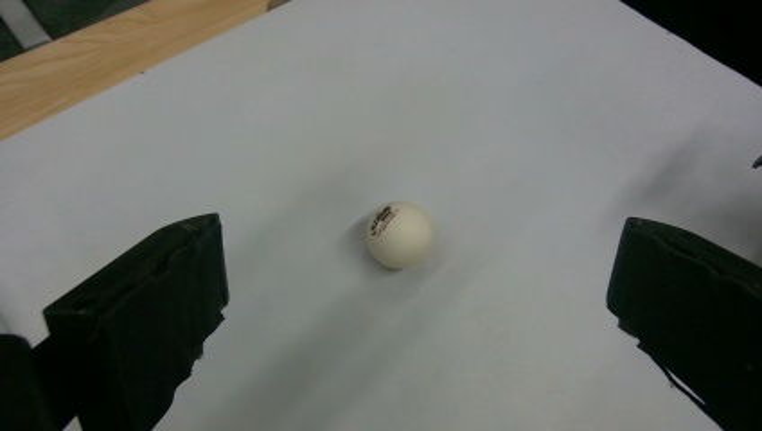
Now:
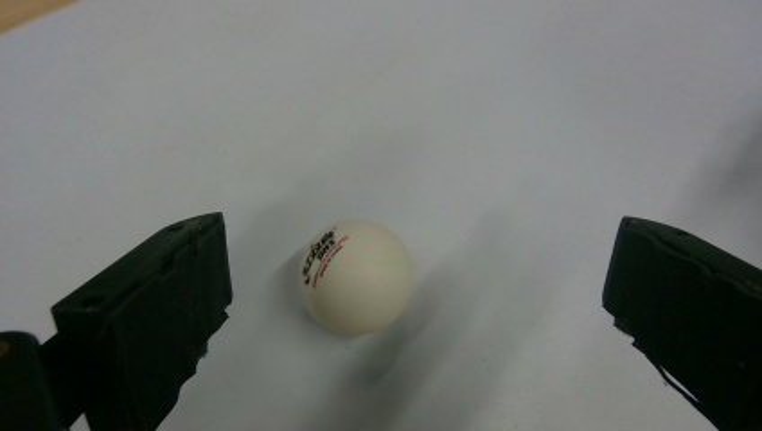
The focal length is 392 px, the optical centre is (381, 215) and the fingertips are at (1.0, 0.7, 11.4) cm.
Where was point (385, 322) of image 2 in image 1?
[415, 265]
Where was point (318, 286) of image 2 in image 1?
[380, 237]
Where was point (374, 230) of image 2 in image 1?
[413, 207]
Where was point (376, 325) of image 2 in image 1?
[411, 263]
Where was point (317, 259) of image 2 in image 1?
[381, 221]
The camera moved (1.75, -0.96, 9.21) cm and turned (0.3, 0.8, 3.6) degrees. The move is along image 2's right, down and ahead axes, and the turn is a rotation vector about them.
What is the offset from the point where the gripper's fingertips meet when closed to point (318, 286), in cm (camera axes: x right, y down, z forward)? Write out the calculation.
In image 1: (380, 237)
Lens distortion: small
Without the rotation = (380, 237) rotated by (-0.3, -0.8, -3.6) degrees = (376, 239)
Shift in x = 376 - 318 = 58 px
Pixels from centre = 376 - 381 = -5 px
Depth = (focal length × move right - pixels from centre × move ahead) / shift = (392 × 1.75 - (-5) × 9.21) / 58 = (686 - (-46.05)) / 58 = 732.05 / 58 = 12.6 cm
Right of the camera = (x - centre x) × depth / focal length = (318 - 381) × 12.6 / 392 = -2.0 cm
Down from the camera = (y - centre y) × depth / focal length = (286 - 215) × 12.6 / 392 = 2.3 cm
Offset = (right, down, depth) - fingertips = (-2.0, 2.3, 12.6) - (1.0, 0.7, 11.4) = (-3.0, 1.6, 1.2) cm
Between the fingers? no
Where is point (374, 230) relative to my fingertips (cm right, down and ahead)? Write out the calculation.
In image 1: (413, 207)
Lens distortion: small
Without the rotation = (413, 207) rotated by (-0.3, -0.8, -3.6) degrees = (407, 207)
Shift in x = 407 - 374 = 33 px
Pixels from centre = 407 - 381 = 26 px
Depth = (focal length × move right - pixels from centre × move ahead) / shift = (392 × 1.75 - 26 × 9.21) / 33 = (686 - 239.46) / 33 = 446.54 / 33 = 13.5 cm
Right of the camera = (x - centre x) × depth / focal length = (374 - 381) × 13.5 / 392 = -0.2 cm
Down from the camera = (y - centre y) × depth / focal length = (230 - 215) × 13.5 / 392 = 0.5 cm
Offset = (right, down, depth) - fingertips = (-0.2, 0.5, 13.5) - (1.0, 0.7, 11.4) = (-1.2, -0.2, 2.1) cm
Between the fingers? no
